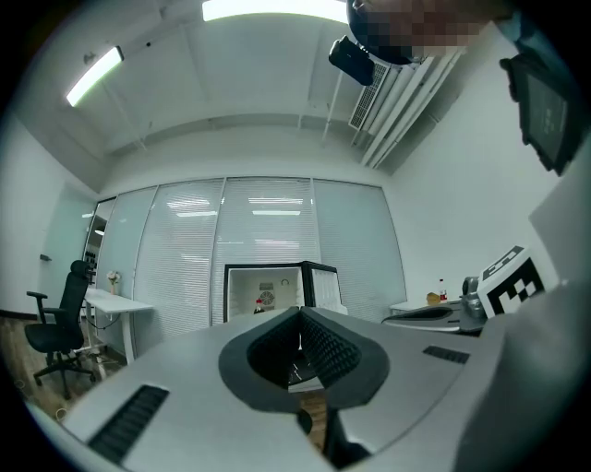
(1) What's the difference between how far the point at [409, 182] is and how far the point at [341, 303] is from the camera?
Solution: 0.65m.
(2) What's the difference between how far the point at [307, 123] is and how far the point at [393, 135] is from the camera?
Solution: 0.61m.
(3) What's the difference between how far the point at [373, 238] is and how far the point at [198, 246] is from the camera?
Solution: 0.26m.
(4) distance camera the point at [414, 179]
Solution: 1.47m.
